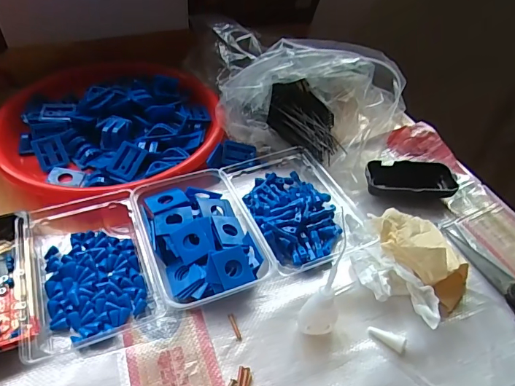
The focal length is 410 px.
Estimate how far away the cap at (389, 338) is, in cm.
37.4
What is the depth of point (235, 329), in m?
0.380
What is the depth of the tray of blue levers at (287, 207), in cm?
48.1
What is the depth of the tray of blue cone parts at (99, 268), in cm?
41.4
